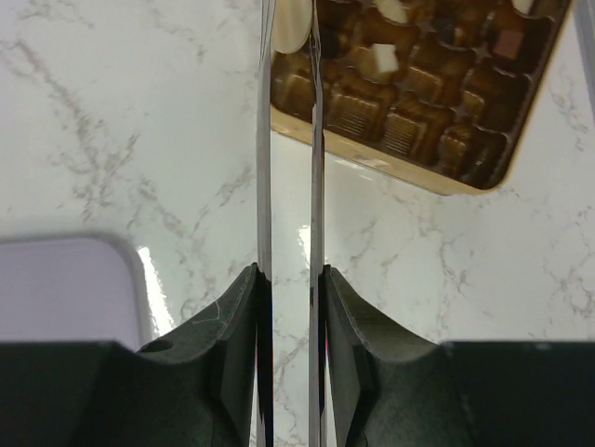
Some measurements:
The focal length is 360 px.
range to the spot at (38, 250) = 28.1 cm
estimated depth of the spot at (357, 399) = 6.6 cm
distance from camera to the spot at (484, 67) = 25.8 cm
the spot at (127, 66) depth (from camera) = 28.2 cm
distance from the spot at (38, 250) to the spot at (276, 88) = 22.4 cm
